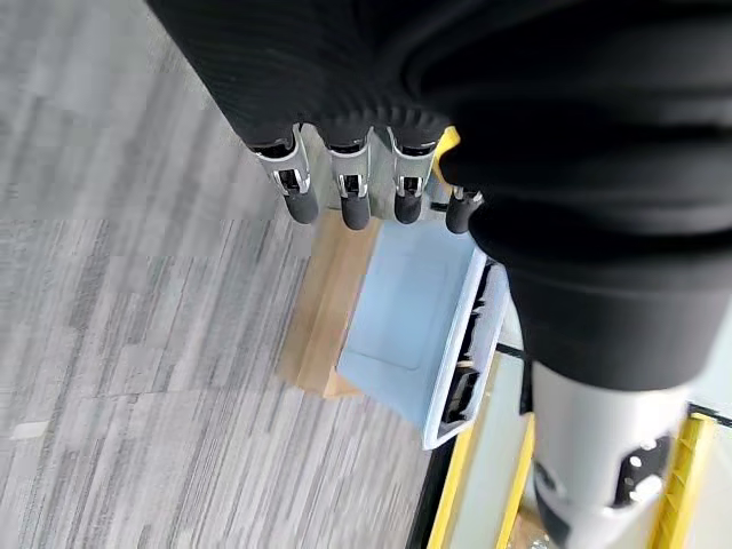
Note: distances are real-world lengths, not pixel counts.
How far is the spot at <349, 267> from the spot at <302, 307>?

roughly 5.3 in

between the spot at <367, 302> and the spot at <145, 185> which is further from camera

The spot at <367, 302> is deeper.

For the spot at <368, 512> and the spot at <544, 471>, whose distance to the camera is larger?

The spot at <368, 512> is more distant.

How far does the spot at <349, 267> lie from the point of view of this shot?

Maybe 28.6 in.

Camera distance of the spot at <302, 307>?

Depth: 29.9 in.

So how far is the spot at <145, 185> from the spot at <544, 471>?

That's roughly 22.6 in.

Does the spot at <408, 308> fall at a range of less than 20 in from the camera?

no

